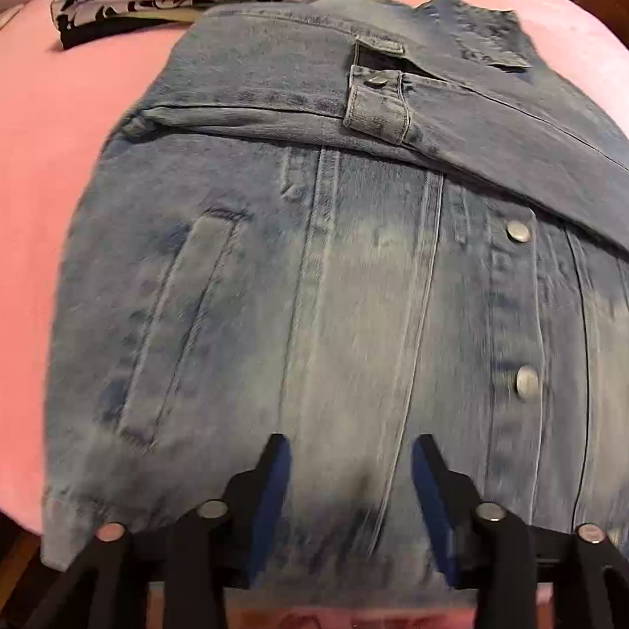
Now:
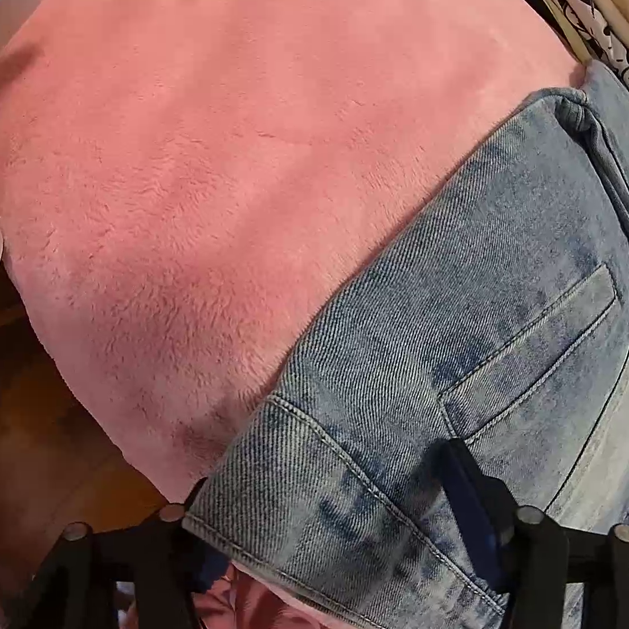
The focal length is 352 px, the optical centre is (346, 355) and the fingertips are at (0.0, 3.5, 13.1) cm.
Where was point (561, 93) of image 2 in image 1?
[119, 126]
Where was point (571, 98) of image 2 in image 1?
[126, 121]
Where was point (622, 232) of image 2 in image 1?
[250, 145]
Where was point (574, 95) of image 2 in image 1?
[129, 114]
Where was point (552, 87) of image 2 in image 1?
[115, 128]
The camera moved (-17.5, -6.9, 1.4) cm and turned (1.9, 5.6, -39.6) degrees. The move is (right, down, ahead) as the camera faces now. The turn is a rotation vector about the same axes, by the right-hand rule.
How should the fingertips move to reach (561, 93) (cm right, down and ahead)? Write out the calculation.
Match in image 1: (119, 126)
Lens distortion: too large to triangulate
Depth by eye ≈ 14.0 cm
Right of the camera ≈ 13.3 cm
Down from the camera ≈ -16.2 cm
From the fingertips = (right, down, depth) - fingertips = (13.3, -16.2, 14.0) - (0.0, 3.5, 13.1) = (13.3, -19.7, 0.9) cm
Would closing now pinch that exact spot? no
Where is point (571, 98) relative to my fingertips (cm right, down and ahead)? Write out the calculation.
Match in image 1: (126, 121)
Lens distortion: too large to triangulate
Depth by eye ≈ 14.0 cm
Right of the camera ≈ 14.1 cm
Down from the camera ≈ -16.1 cm
From the fingertips = (right, down, depth) - fingertips = (14.1, -16.1, 14.0) - (0.0, 3.5, 13.1) = (14.1, -19.6, 0.9) cm
Would closing now pinch that exact spot? no
